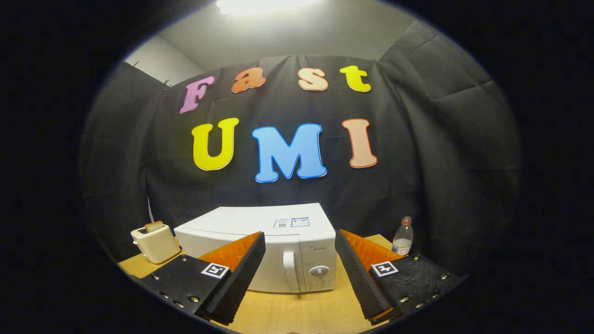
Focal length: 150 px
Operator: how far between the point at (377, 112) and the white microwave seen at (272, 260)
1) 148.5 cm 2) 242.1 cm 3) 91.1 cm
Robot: 3
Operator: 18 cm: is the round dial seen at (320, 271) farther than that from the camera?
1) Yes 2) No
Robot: 1
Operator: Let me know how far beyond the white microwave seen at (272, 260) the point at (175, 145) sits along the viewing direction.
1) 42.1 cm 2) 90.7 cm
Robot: 1
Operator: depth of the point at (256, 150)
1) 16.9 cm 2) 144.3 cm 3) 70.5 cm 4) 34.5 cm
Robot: 3
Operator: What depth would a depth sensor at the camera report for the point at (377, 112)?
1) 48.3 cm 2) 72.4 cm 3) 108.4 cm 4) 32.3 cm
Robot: 2
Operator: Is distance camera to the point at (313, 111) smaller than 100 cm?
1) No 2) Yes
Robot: 2
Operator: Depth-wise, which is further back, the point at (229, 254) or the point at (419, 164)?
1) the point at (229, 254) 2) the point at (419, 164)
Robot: 2
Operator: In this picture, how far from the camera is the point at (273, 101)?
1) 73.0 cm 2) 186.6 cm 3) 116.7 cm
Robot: 1
